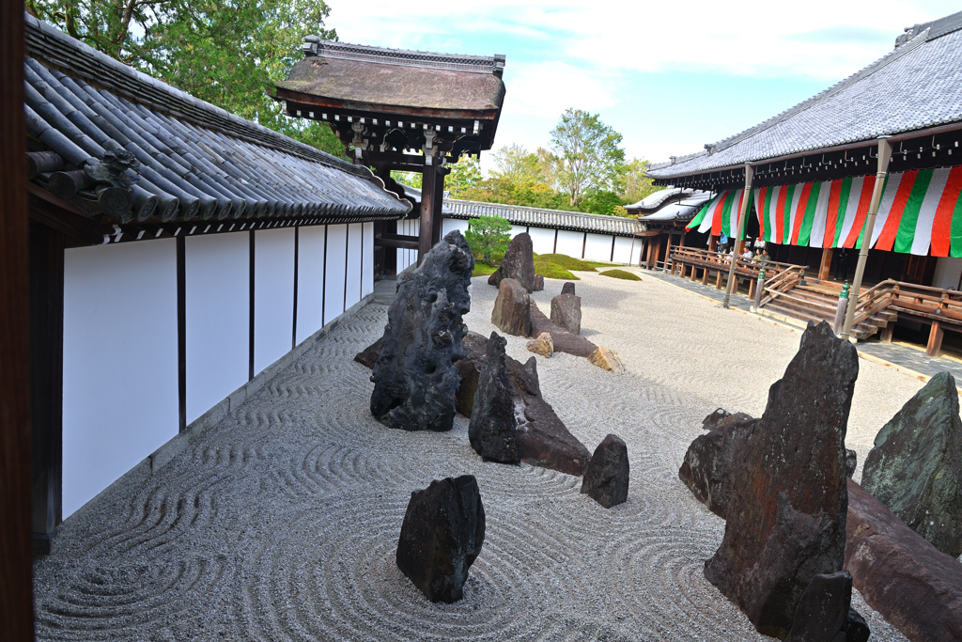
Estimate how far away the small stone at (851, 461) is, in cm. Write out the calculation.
Edges: (851, 449), (851, 478)
Physical size ≈ 29.4 cm
Size in the image = 478 − 449 = 29 px
Focal length ≈ 580 px
Distance = focal length × physical size ÷ size in the image = 580 × 29.4 ÷ 29 = 588.0 cm
